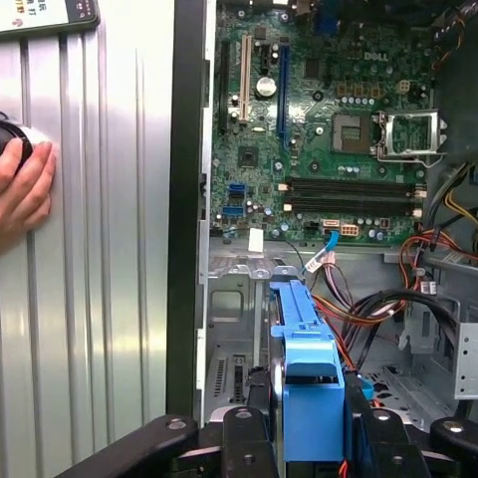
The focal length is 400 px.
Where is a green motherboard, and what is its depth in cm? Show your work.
Location: (299, 174)
Edges: (314, 239), (325, 35)
Apparent size = √((325 − 314)² + (239 − 35)²) = 204 px
True size ≈ 21.8 cm
Distance = focal length × true size / apparent size = 400 × 21.8 / 204 = 42.7 cm
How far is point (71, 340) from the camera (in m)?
0.437
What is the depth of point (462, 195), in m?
0.450
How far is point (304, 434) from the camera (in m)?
0.132
